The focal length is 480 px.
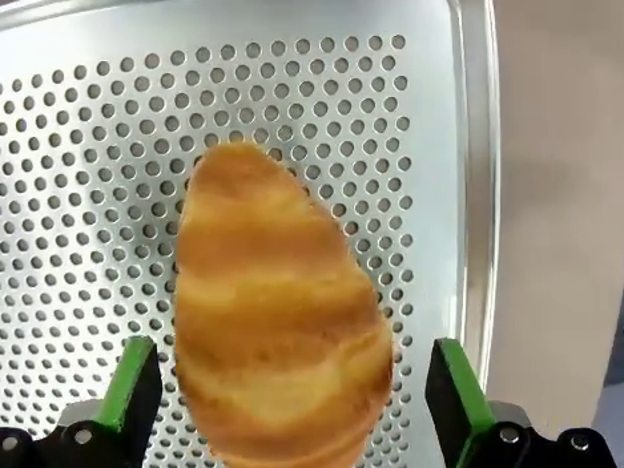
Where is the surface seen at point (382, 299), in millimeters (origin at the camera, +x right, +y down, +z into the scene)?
(27, 25, 180)

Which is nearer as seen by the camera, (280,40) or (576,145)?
(280,40)

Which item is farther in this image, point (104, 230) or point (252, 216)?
point (104, 230)

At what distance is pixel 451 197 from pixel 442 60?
4.9cm

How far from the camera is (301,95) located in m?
0.153

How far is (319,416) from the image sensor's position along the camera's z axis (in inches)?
4.97

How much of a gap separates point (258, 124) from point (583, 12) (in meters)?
0.139

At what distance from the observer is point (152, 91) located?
14.5cm

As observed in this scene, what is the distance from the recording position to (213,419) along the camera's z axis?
127mm

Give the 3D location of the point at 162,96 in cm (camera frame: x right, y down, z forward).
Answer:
(-4.8, -4.4, 14.6)

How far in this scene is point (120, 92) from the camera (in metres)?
0.145

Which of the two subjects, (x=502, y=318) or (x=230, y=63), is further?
(x=502, y=318)

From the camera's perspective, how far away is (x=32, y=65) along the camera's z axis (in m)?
0.135

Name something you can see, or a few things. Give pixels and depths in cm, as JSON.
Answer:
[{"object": "croissant", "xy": [280, 370], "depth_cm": 12.3}, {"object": "perforated tray", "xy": [472, 150], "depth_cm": 16.5}]

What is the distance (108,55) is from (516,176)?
0.502 feet

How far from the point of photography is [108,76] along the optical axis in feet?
0.463

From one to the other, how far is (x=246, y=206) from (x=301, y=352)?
0.041 m

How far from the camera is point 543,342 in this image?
20.0 cm
